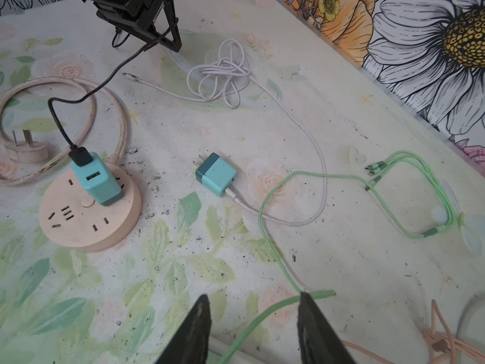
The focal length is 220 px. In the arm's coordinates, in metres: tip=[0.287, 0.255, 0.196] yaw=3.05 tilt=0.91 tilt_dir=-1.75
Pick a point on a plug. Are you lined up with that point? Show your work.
Plug: pixel (216, 174)
Where the gripper would land if lowered straight down: (234, 297)
Error right in the image ≈ -0.030 m
Error up in the image ≈ 0.140 m
Image right, in the arm's axes = (cos(yaw), sin(yaw)) = (cos(3.05), sin(3.05)) = (-0.996, 0.091)
Image up, in the arm's axes = (-sin(yaw), cos(yaw)) = (-0.091, -0.996)
Move = error right × image right + error up × image up = -0.030 × (-0.996, 0.091) + 0.140 × (-0.091, -0.996) = (0.017, -0.142) m
New position = tip + move = (0.287, 0.255) + (0.017, -0.142) = (0.304, 0.113) m
Distance to move = √(0.017² + (-0.142)²) = 0.143 m
Lined up (within 0.02 m)? 0.143 ≥ 0.02, so no
